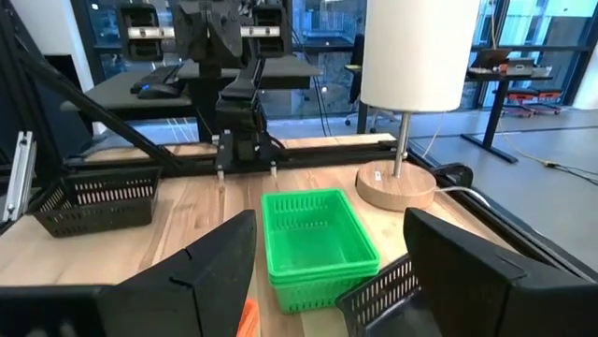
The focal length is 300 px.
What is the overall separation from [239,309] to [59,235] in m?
0.468

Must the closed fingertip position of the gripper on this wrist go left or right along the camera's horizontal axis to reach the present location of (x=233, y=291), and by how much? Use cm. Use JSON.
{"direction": "left", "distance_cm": 3.0}

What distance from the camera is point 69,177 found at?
498 mm

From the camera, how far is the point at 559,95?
159.35 inches

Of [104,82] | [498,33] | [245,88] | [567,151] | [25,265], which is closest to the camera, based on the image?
[25,265]

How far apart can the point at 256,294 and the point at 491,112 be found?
322.1 centimetres

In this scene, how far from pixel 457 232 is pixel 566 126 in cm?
458.8

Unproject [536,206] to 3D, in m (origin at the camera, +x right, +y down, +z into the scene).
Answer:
(1.577, 0.258, 2.054)

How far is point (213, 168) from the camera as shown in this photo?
602mm

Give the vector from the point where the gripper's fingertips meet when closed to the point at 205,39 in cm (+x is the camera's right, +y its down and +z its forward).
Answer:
(-12.5, -16.4, 23.4)

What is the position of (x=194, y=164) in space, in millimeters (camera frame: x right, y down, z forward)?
(-220, -9, 602)

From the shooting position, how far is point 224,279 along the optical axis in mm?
73

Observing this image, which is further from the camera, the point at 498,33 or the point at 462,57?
the point at 498,33

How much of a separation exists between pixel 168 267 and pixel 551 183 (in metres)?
3.017

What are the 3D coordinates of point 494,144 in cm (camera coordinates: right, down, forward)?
(188.9, -23.9, 301.5)

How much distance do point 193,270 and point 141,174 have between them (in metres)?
0.529

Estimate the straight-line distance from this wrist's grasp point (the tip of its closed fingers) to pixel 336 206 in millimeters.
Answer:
325

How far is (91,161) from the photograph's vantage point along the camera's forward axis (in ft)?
1.998

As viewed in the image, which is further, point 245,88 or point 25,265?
point 245,88

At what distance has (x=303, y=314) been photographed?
1.069ft

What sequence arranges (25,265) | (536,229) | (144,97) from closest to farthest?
(25,265) → (144,97) → (536,229)

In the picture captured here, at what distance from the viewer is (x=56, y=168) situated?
1.774ft

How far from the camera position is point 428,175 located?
1.833 feet

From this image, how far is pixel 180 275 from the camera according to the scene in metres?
0.060

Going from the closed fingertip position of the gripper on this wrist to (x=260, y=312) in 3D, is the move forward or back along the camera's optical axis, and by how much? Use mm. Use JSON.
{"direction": "forward", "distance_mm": 216}

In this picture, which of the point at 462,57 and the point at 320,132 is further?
the point at 320,132

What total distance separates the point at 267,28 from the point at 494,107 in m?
3.092
